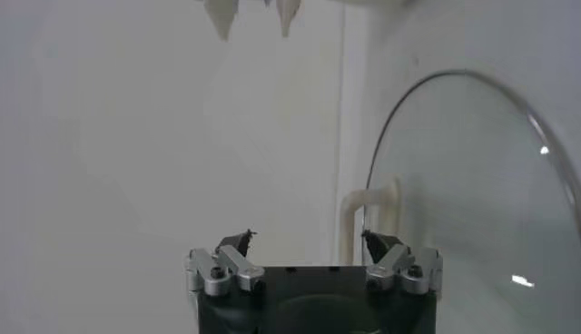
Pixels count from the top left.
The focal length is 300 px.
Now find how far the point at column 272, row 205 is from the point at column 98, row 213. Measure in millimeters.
321 millimeters

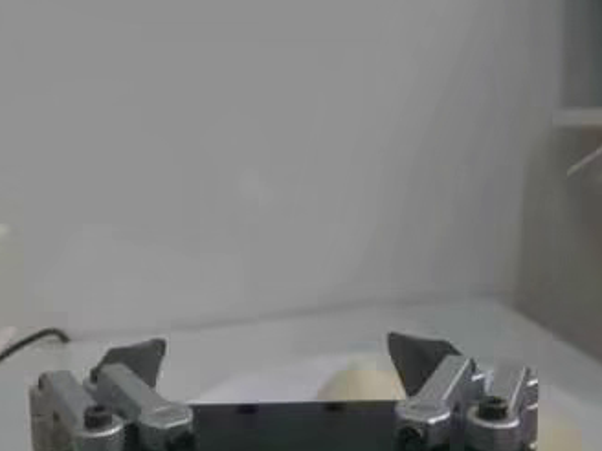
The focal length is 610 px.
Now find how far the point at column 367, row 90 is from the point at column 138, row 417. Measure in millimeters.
637 millimeters

